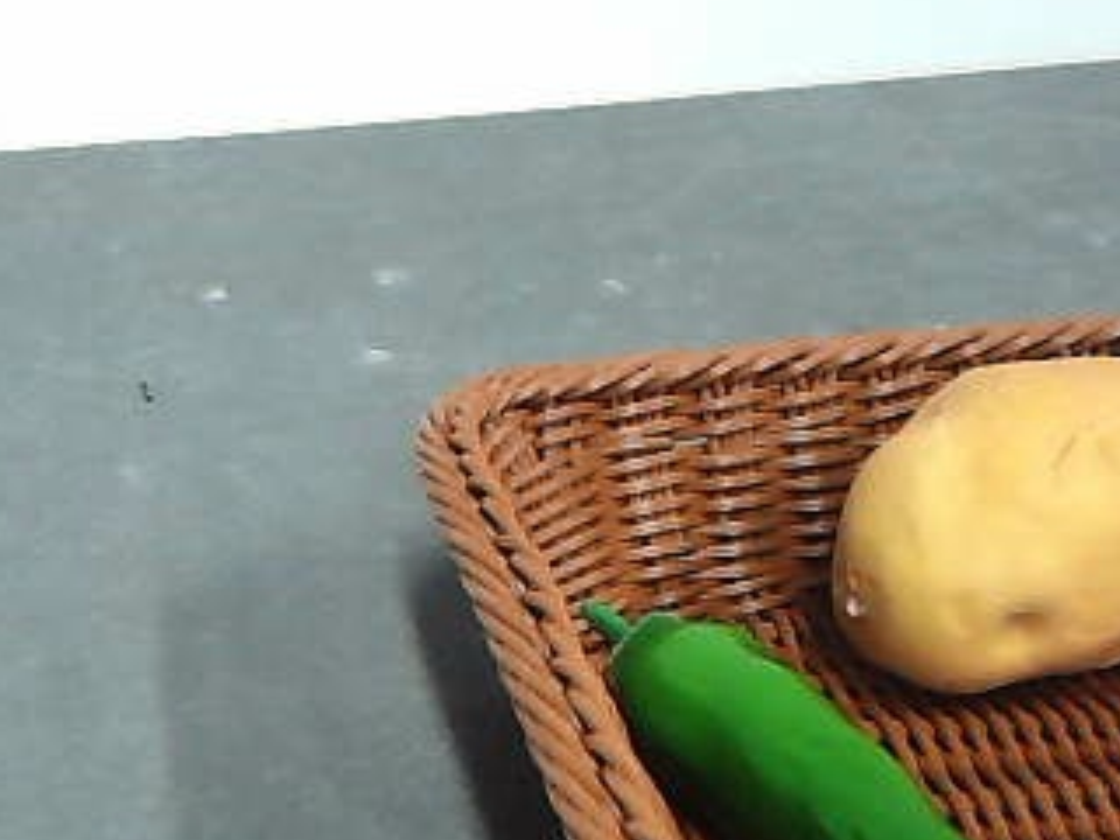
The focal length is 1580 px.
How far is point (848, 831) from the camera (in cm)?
26.0
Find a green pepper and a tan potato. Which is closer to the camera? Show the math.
Green pepper: pixel (799, 792), depth ≈ 27.0 cm
Tan potato: pixel (1051, 512), depth ≈ 29.9 cm
Comparison: 27.0 < 29.9
Answer: green pepper
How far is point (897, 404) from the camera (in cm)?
36.5
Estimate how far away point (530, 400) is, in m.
0.352
